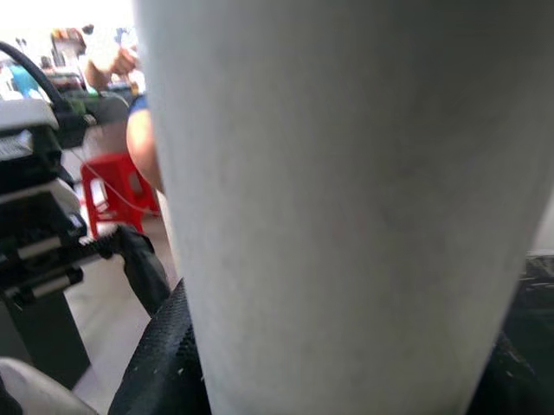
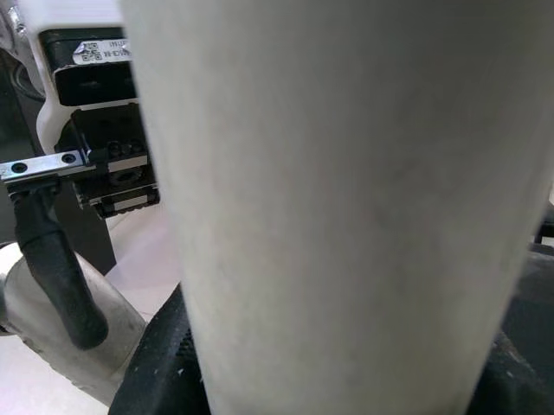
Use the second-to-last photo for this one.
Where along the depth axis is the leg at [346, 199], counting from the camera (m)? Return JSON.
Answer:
{"value_m": 0.051}
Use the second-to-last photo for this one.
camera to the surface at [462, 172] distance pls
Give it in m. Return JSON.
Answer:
{"value_m": 0.050}
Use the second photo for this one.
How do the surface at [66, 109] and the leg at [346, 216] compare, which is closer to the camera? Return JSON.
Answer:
{"value": "leg at [346, 216]"}
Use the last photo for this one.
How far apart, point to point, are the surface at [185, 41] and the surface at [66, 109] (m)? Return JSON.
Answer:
{"value_m": 0.113}
